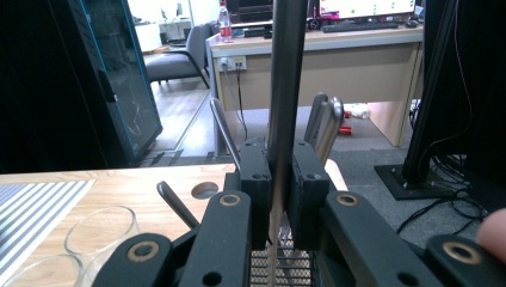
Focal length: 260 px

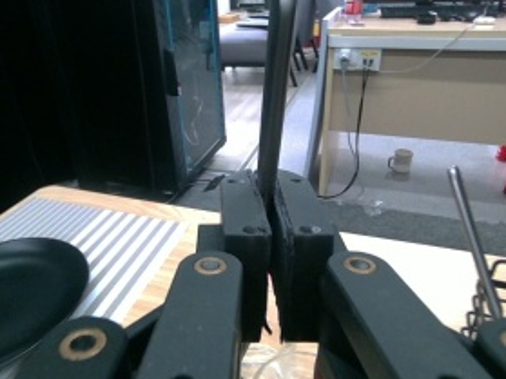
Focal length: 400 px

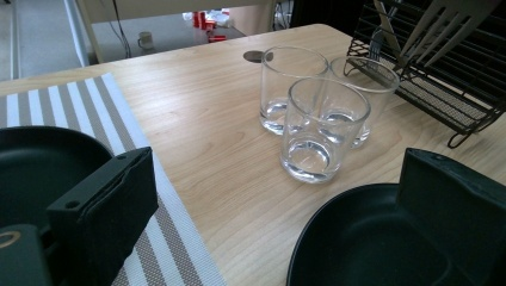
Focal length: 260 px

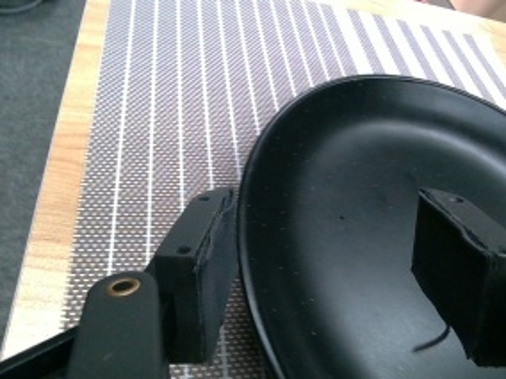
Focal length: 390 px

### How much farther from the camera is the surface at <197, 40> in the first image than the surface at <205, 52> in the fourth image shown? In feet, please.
9.9 feet

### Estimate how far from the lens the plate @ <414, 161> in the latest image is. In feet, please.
0.6 feet

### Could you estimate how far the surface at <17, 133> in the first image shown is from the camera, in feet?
4.4 feet

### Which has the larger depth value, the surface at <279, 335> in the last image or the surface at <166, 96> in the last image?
the surface at <166, 96> in the last image

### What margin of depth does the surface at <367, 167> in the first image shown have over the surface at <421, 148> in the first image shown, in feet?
1.0 feet

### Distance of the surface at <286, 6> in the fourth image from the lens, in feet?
0.9 feet

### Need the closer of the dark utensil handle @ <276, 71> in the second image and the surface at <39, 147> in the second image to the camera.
the dark utensil handle @ <276, 71> in the second image

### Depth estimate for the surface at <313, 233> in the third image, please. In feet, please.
0.6 feet

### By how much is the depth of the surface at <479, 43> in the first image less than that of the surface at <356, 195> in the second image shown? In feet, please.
2.9 feet

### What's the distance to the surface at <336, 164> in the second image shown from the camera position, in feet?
6.9 feet

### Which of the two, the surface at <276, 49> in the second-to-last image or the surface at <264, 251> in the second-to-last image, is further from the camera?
the surface at <276, 49> in the second-to-last image

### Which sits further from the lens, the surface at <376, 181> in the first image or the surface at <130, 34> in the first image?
the surface at <130, 34> in the first image

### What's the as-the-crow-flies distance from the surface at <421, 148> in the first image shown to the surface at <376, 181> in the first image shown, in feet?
1.0 feet

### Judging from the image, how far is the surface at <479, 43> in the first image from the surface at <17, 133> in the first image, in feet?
7.0 feet

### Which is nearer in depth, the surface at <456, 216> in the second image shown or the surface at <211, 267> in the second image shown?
the surface at <211, 267> in the second image shown

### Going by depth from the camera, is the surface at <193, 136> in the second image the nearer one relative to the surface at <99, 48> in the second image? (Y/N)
N

